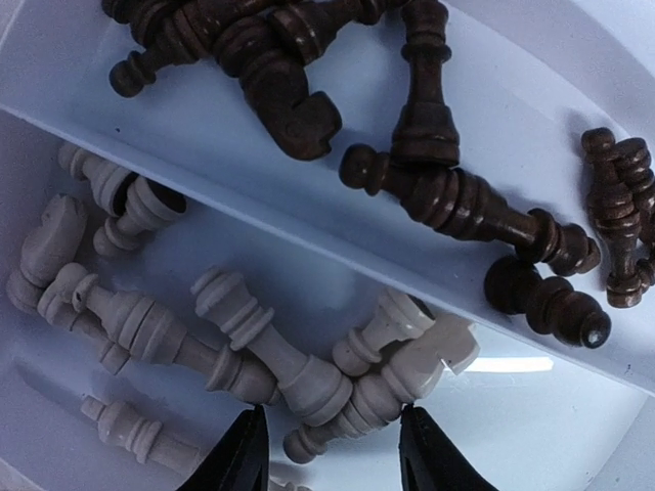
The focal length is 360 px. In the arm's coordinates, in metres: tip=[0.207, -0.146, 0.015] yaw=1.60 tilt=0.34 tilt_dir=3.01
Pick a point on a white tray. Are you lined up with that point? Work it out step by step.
White tray: pixel (539, 72)
Spot straight below the gripper: (333, 424)
Offset right in the picture: about 0.068 m
Offset up in the picture: about 0.103 m
Picture right, in the arm's axes = (cos(yaw), sin(yaw)) = (cos(1.60), sin(1.60)) = (-0.029, 1.000)
Picture up, in the arm's axes = (-sin(yaw), cos(yaw)) = (-1.000, -0.029)
Move = offset right * picture right + offset up * picture up = 0.068 * (-0.029, 1.000) + 0.103 * (-1.000, -0.029) = (-0.105, 0.065) m
New position = tip + move = (0.207, -0.146) + (-0.105, 0.065) = (0.102, -0.081) m
Length of the move = sqrt((-0.105)^2 + 0.065^2) = 0.123 m
Lined up (within 0.02 m)? 0.123 >= 0.02, so no
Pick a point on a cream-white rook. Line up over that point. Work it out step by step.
Cream-white rook: pixel (314, 388)
Spot straight below the gripper: (333, 424)
Offset right in the picture: about -0.005 m
Offset up in the picture: about 0.015 m
Picture right, in the arm's axes = (cos(yaw), sin(yaw)) = (cos(1.60), sin(1.60)) = (-0.029, 1.000)
Picture up, in the arm's axes = (-sin(yaw), cos(yaw)) = (-1.000, -0.029)
Move = offset right * picture right + offset up * picture up = -0.005 * (-0.029, 1.000) + 0.015 * (-1.000, -0.029) = (-0.015, -0.005) m
New position = tip + move = (0.207, -0.146) + (-0.015, -0.005) = (0.192, -0.151) m
Length of the move = sqrt((-0.015)^2 + (-0.005)^2) = 0.016 m
Lined up already (within 0.02 m)? 0.016 < 0.02, so yes
